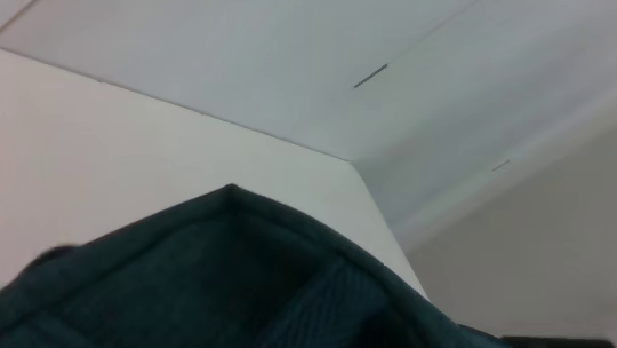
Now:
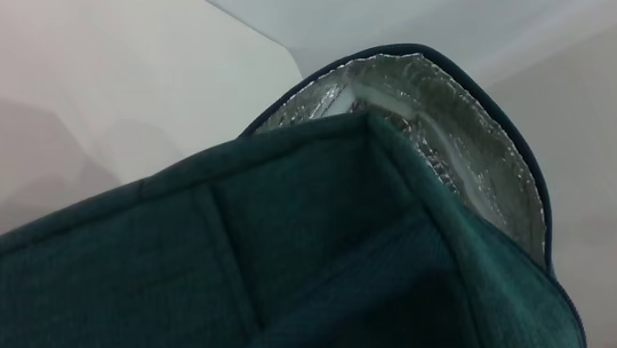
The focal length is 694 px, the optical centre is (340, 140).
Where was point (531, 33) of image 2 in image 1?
[580, 116]
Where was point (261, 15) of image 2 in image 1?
[324, 141]
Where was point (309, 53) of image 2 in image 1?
[370, 163]
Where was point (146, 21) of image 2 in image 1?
[232, 170]
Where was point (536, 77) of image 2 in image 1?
[594, 152]
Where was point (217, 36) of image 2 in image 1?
[289, 167]
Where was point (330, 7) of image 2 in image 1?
[384, 125]
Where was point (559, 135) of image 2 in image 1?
out of view
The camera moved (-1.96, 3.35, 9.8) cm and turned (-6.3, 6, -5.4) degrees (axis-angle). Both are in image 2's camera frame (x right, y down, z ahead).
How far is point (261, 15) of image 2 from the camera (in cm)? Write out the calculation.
Match in image 1: (324, 141)
Lens distortion: small
Without the rotation = (324, 141) rotated by (6.3, -6, 5.4) degrees = (254, 59)
Shift in y = 59 − 15 = 44 px
Pixels from centre = 59 − 140 = -81 px
Depth = (focal length × move down − pixels from centre × move ahead) ÷ shift = (694 × 3.35 − (-81) × 9.8) ÷ 44 = (2324.9 − (-793.8)) ÷ 44 = 3118.7 ÷ 44 = 70.9 cm
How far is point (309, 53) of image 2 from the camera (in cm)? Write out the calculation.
Match in image 1: (370, 163)
Lens distortion: small
Without the rotation = (370, 163) rotated by (6.3, -6, 5.4) degrees = (299, 86)
Shift in y = 86 − 53 = 33 px
Pixels from centre = 86 − 140 = -54 px
Depth = (focal length × move down − pixels from centre × move ahead) ÷ shift = (694 × 3.35 − (-54) × 9.8) ÷ 33 = (2324.9 − (-529.2)) ÷ 33 = 2854.1 ÷ 33 = 86.5 cm
